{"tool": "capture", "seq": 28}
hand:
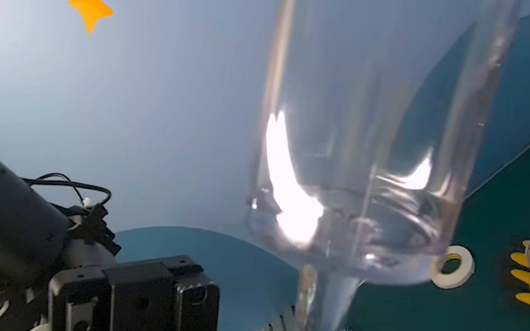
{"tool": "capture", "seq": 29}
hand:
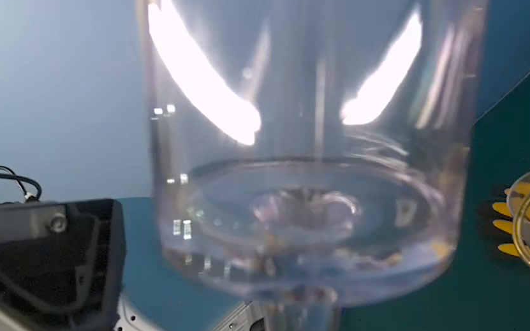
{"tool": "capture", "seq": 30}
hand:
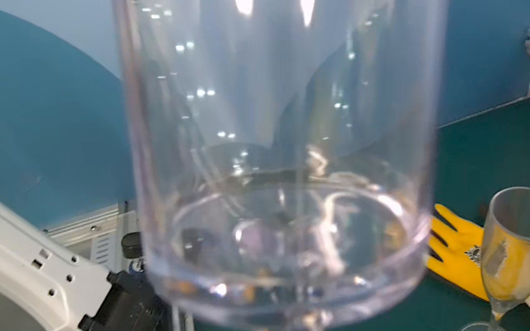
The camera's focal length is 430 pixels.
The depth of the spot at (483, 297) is 20 inches.
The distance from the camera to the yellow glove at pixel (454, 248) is 21 inches.
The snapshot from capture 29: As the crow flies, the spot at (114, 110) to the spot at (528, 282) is 24 inches.
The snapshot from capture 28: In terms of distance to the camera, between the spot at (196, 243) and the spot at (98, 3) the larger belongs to the spot at (196, 243).
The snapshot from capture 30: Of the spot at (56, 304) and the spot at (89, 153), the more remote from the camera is the spot at (89, 153).
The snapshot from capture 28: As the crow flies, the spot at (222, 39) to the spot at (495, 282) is 21 inches.
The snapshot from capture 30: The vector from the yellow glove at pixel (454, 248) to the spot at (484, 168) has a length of 7 inches.
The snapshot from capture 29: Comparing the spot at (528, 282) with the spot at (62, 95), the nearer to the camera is the spot at (528, 282).
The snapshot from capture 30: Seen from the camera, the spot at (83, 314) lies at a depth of 16 inches.
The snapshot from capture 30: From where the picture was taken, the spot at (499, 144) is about 28 inches away.
